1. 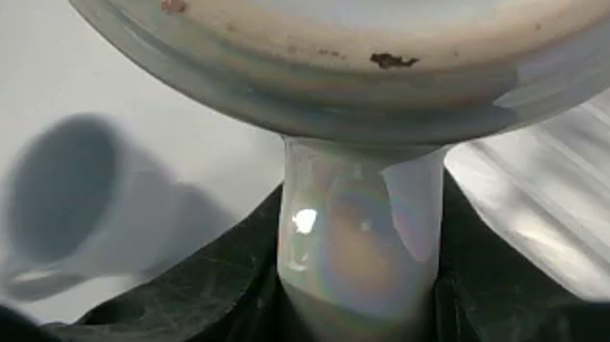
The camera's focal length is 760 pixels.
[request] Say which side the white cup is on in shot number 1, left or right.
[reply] left
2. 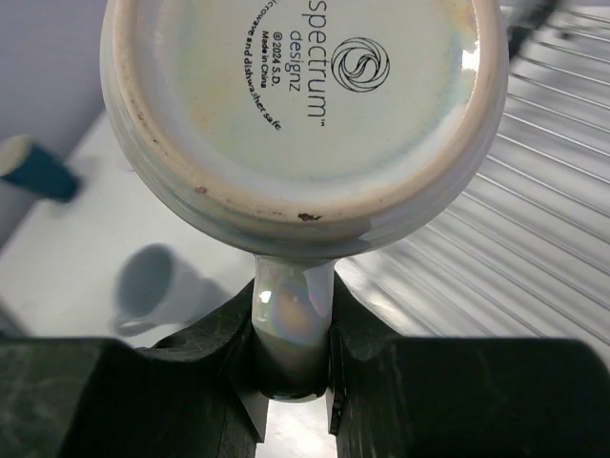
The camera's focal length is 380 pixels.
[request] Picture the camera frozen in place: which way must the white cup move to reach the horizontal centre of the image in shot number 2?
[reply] right
